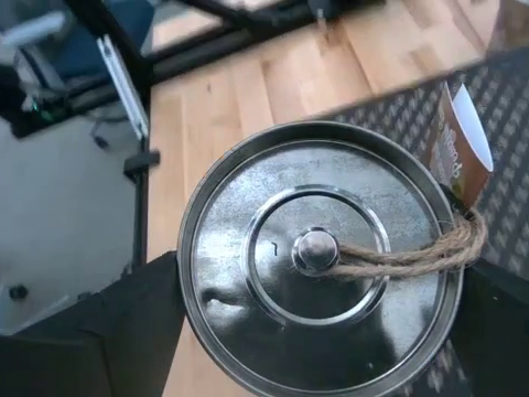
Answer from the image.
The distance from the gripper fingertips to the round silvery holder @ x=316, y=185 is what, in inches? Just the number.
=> 0.9
